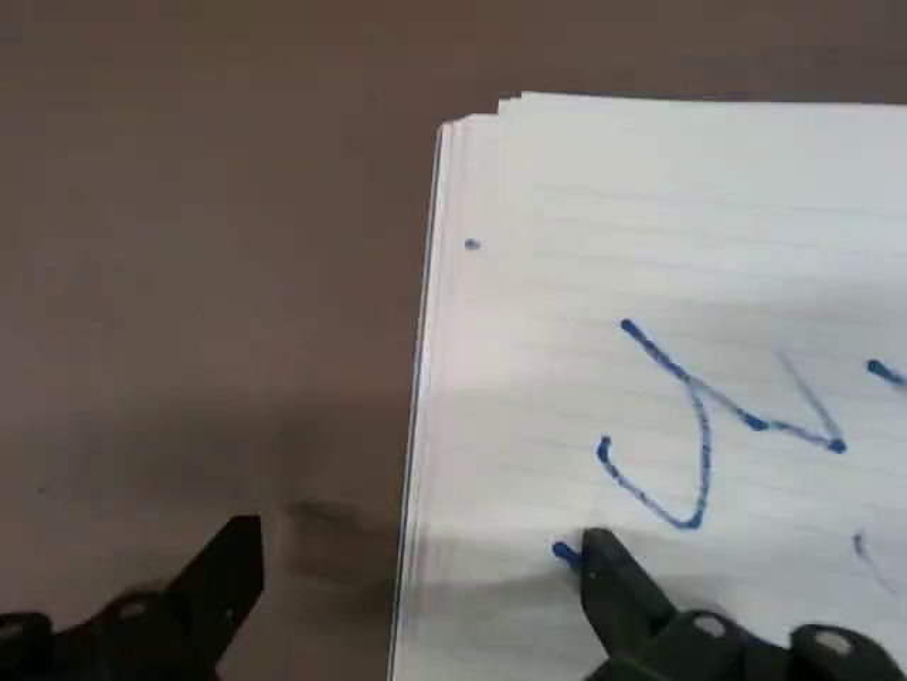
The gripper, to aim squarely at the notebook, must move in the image up.
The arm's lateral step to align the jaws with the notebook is 2.3in to the right.
